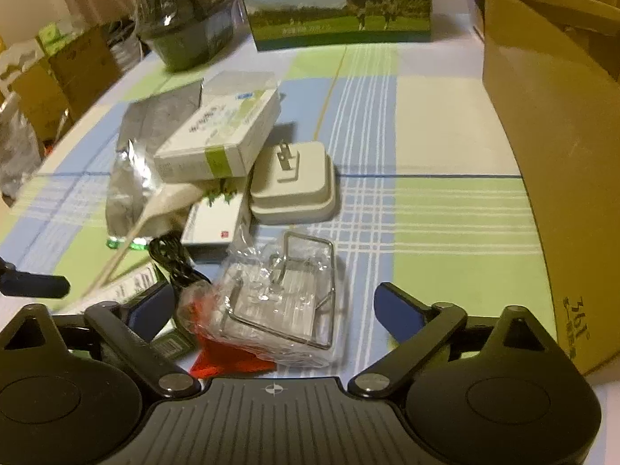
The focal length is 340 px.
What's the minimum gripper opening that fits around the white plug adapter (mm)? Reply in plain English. Best guess: 61 mm.
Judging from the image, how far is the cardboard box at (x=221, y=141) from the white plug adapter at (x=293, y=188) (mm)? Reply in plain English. Best guess: 59 mm.
